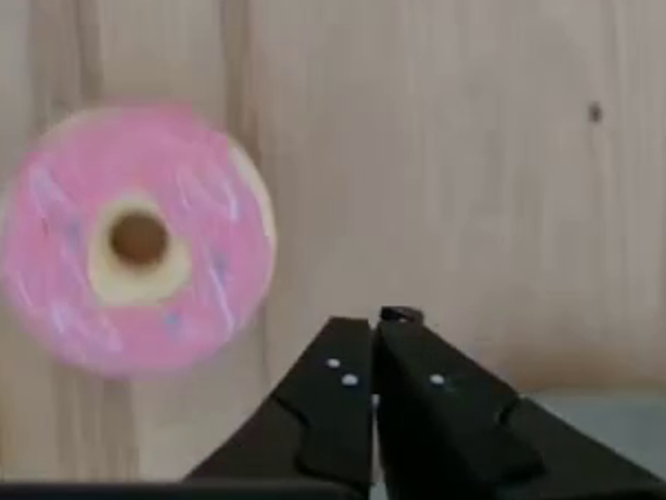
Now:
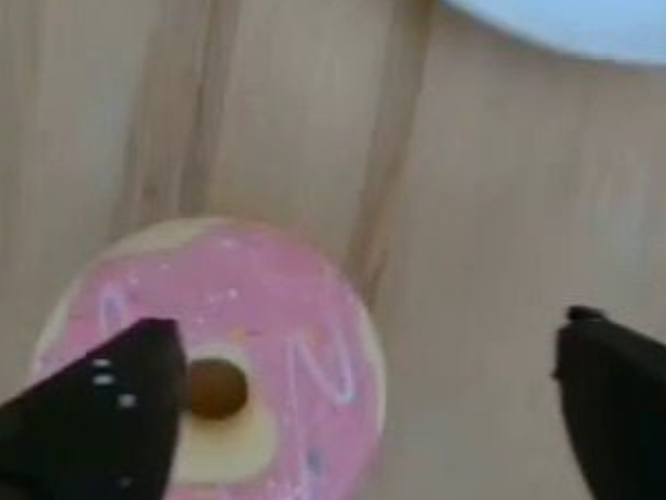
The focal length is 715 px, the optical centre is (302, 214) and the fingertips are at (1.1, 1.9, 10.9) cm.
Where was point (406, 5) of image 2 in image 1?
out of view
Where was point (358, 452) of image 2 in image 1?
[260, 256]
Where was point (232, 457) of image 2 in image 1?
[162, 279]
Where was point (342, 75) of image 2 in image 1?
out of view
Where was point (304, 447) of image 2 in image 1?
[210, 256]
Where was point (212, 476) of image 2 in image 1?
[149, 296]
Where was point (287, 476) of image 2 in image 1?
[202, 280]
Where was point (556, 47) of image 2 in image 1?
out of view
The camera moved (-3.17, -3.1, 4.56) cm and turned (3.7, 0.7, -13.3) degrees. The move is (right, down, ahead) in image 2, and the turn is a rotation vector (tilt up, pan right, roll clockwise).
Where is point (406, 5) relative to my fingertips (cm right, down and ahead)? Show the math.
In image 1: out of view, so can't triangulate
Depth by eye ~ 17.2 cm
Right of the camera = (x - centre x) * depth / focal length = (406 - 302) * 17.2 / 715 = 2.5 cm
Down from the camera = (y - centre y) * depth / focal length = (5 - 214) * 17.2 / 715 = -5.0 cm
Offset = (right, down, depth) - fingertips = (2.5, -5.0, 17.2) - (1.1, 1.9, 10.9) = (1.4, -6.9, 6.3) cm
Is that point where the fingertips would close? no
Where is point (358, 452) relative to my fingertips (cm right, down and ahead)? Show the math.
In image 1: (260, 256)
Lens distortion: small
Without the rotation = (260, 256) rotated by (-3.7, -0.7, 13.3) degrees = (237, 290)
Parallax in y = 290 - 452 = -162 px
Pixels from centre = 290 - 214 = 76 px
Depth = (focal length * move down - pixels from centre * move ahead) / parallax = (715 * (-3.1) - 76 * 4.56) / (-162) = (-2216.5 - 346.56) / (-162) = -2563.06 / (-162) = 15.8 cm
Right of the camera = (x - centre x) * depth / focal length = (358 - 302) * 15.8 / 715 = 1.2 cm
Down from the camera = (y - centre y) * depth / focal length = (452 - 214) * 15.8 / 715 = 5.3 cm
Offset = (right, down, depth) - fingertips = (1.2, 5.3, 15.8) - (1.1, 1.9, 10.9) = (0.1, 3.4, 4.9) cm
Is that point where the fingertips would close? no
